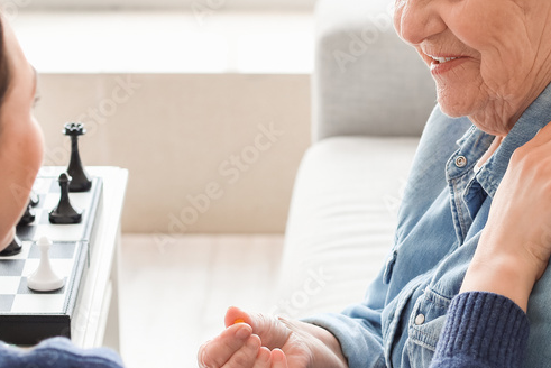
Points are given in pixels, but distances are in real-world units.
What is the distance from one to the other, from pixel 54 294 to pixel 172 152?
1.65 metres

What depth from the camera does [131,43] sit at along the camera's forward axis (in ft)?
11.1

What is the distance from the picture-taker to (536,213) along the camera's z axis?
1101 mm

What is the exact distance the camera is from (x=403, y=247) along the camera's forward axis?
1.48 metres

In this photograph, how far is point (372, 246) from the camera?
219 centimetres

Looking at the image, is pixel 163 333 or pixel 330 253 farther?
pixel 163 333

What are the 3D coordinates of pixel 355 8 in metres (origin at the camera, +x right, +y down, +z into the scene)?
(0.21, -0.46, 2.79)

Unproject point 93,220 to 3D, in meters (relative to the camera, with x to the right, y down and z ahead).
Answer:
(-0.33, 0.07, 1.99)

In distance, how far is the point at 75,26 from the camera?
140 inches

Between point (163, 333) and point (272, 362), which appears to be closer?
point (272, 362)

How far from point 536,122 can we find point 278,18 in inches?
96.9

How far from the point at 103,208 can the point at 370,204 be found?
0.59 metres

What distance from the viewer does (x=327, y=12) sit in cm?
281

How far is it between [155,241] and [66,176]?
1.45 meters

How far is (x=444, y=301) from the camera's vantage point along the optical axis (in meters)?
1.25

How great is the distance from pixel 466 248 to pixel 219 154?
2.07 metres

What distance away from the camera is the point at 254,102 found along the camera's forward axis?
3.24 meters

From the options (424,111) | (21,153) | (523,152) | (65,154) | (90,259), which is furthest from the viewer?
(65,154)

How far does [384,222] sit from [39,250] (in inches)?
32.7

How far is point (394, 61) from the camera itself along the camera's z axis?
269 cm

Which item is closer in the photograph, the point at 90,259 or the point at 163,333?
the point at 90,259

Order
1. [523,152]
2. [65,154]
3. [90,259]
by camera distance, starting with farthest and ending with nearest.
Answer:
[65,154]
[90,259]
[523,152]

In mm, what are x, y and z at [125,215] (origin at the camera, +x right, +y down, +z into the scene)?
(-466, 99, 3374)
